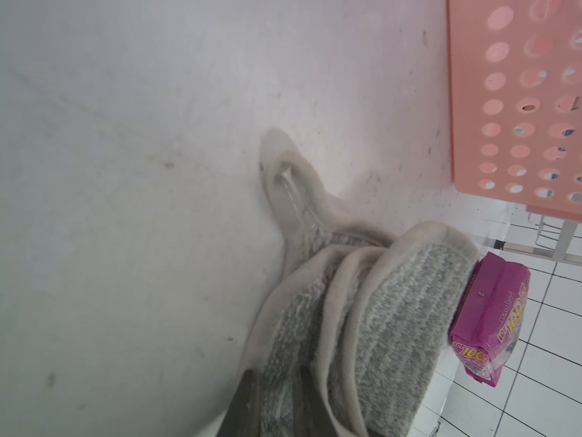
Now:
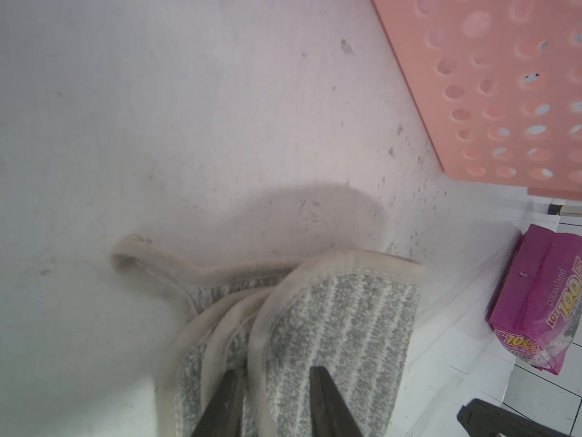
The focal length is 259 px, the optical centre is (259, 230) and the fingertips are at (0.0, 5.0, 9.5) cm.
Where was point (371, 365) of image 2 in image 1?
[426, 337]
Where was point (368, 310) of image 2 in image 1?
[440, 282]
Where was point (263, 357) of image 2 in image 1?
[364, 309]
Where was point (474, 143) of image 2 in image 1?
[494, 158]
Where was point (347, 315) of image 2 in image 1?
[425, 283]
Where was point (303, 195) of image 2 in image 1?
[372, 167]
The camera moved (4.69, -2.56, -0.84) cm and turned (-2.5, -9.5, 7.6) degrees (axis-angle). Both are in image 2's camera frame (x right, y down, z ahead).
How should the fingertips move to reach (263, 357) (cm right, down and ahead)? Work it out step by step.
In image 1: (364, 309)
Lens distortion: small
With the camera's turn undone = (364, 309) rotated by (2.5, 9.5, -7.6) degrees = (426, 285)
Shift in x = 426 - 263 = 163 px
Pixels from centre = 426 - 259 = 167 px
Depth = (focal length × move right - pixels from centre × move ahead) / shift = (259 × 4.69 - 167 × (-0.84)) / 163 = (1214.71 - (-140.28)) / 163 = 1354.99 / 163 = 8.3 cm
Right of the camera ≈ 0.1 cm
Down from the camera ≈ 3.8 cm
From the fingertips = (right, down, depth) - fingertips = (0.1, 3.8, 8.3) - (0.0, 5.0, 9.5) = (0.1, -1.2, -1.2) cm
If I closed now, would that point be between the fingertips? maybe
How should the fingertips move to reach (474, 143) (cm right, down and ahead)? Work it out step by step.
In image 1: (494, 158)
Lens distortion: small
With the camera's turn undone = (494, 158) rotated by (2.5, 9.5, -7.6) degrees = (577, 90)
Shift in x = 577 - 474 = 103 px
Pixels from centre = 577 - 259 = 318 px
Depth = (focal length × move right - pixels from centre × move ahead) / shift = (259 × 4.69 - 318 × (-0.84)) / 103 = (1214.71 - (-267.12)) / 103 = 1481.83 / 103 = 14.4 cm
Right of the camera ≈ 12.0 cm
Down from the camera ≈ -4.5 cm
From the fingertips = (right, down, depth) - fingertips = (12.0, -4.5, 14.4) - (0.0, 5.0, 9.5) = (12.0, -9.5, 4.9) cm
If I closed now, would that point be between the fingertips? no
